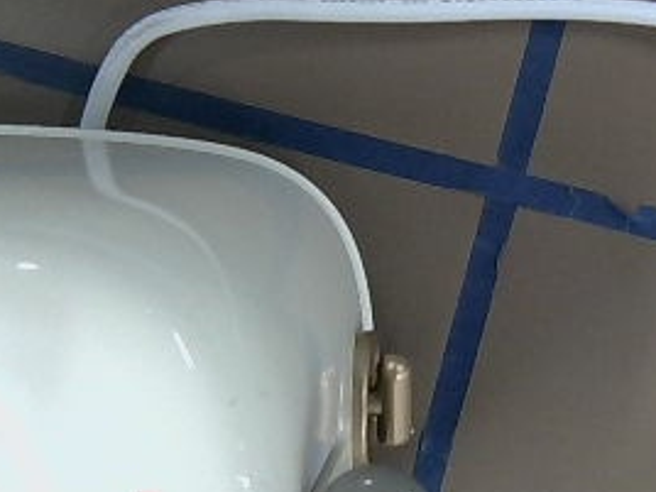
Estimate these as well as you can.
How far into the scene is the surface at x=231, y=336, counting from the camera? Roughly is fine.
0.21 m
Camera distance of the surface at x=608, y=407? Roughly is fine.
0.35 m
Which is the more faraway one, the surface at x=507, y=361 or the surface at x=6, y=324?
the surface at x=507, y=361
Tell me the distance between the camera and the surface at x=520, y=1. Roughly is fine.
0.33 m
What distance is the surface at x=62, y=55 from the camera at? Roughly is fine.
0.36 m
